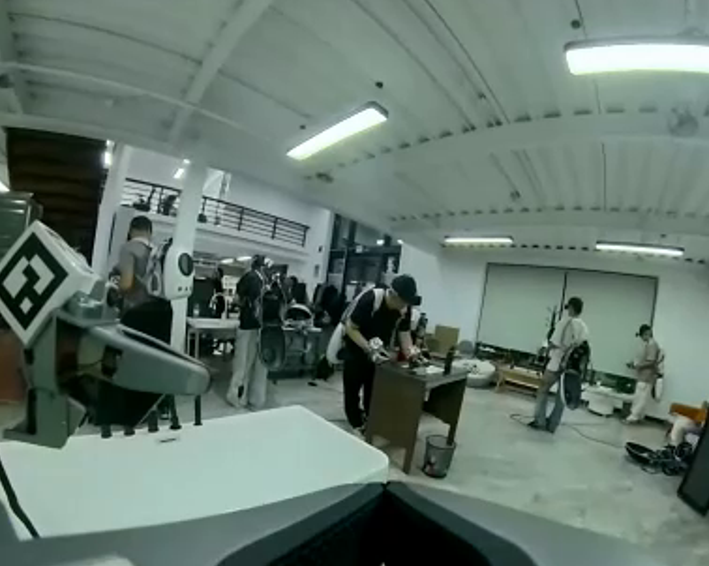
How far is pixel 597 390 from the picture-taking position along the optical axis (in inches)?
137.06

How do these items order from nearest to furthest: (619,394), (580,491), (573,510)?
1. (573,510)
2. (580,491)
3. (619,394)

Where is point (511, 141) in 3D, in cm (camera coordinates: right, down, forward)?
(120.2, -118.4, 199.3)

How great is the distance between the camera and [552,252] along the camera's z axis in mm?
4214

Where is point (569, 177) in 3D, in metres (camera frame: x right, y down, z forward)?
(2.182, -1.216, 2.442)

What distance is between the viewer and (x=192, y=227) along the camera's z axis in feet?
9.84

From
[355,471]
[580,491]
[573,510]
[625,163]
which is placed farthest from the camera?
[625,163]

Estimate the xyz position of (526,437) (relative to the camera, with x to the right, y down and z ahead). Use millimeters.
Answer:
(1906, 1672, 2444)

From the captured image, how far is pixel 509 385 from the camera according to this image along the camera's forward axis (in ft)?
15.09

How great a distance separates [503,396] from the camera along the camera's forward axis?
4136mm

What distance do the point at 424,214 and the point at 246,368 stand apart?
142.68 inches

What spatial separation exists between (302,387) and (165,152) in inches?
130.71

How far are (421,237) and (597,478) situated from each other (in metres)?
4.45

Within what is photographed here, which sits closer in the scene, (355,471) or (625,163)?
(355,471)

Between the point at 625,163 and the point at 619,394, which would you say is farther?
the point at 619,394

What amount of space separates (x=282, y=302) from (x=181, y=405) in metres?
1.46

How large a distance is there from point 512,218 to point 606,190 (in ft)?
4.59

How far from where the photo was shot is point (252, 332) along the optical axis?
2765mm

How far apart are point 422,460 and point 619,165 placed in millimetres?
3227

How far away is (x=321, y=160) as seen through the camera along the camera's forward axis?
11.144 feet

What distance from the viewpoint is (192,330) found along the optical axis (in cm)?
289.6

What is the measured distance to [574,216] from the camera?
9.924ft

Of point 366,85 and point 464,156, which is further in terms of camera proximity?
point 464,156
